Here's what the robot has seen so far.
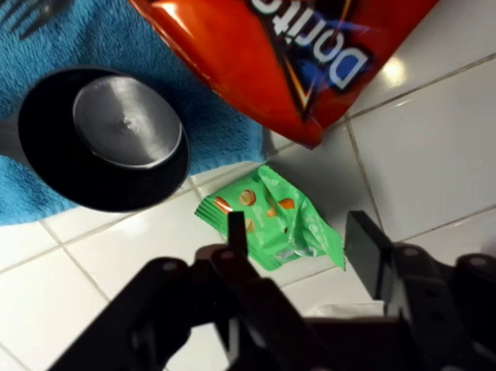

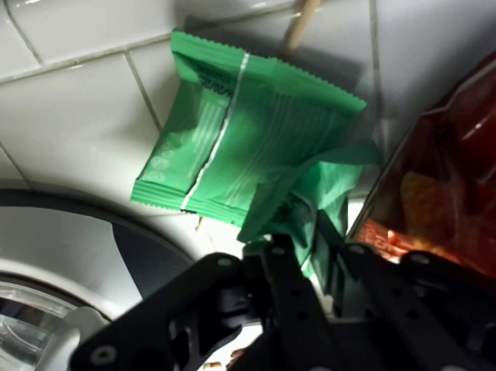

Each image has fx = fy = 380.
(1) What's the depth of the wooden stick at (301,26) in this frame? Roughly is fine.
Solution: 16cm
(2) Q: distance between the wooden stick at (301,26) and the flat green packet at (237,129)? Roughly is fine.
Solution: 5cm
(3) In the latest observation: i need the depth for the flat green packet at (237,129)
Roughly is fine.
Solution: 17cm
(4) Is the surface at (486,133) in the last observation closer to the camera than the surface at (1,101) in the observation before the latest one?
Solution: yes
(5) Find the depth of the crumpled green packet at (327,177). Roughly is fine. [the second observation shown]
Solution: 16cm
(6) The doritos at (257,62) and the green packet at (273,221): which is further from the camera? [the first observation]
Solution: the green packet
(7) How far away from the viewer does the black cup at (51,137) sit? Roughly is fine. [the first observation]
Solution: 22cm
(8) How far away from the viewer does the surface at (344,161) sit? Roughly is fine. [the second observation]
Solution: 16cm
